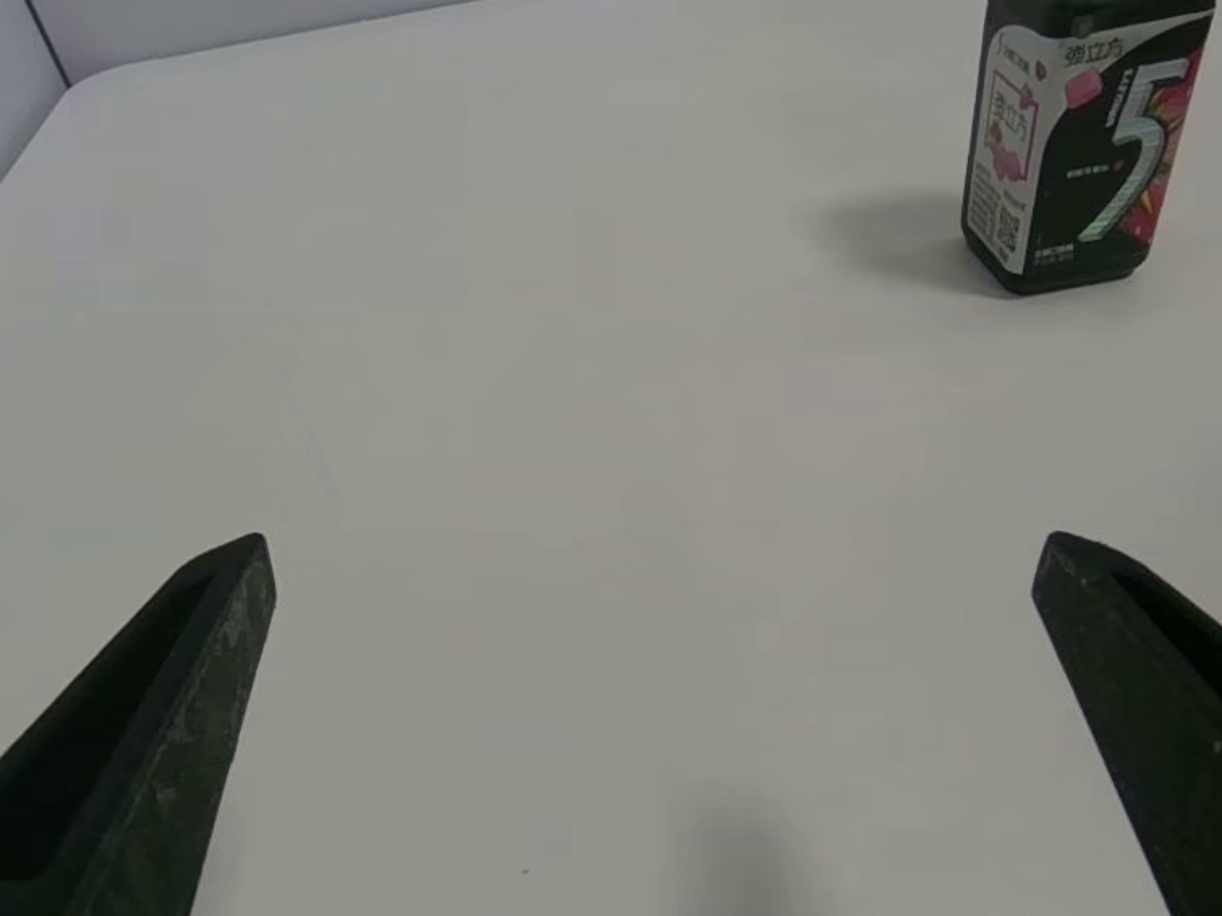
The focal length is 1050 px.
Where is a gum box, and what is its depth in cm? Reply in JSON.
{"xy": [1075, 144], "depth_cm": 25.9}
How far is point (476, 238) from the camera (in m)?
0.366
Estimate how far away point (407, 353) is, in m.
0.321
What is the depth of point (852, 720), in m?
0.204
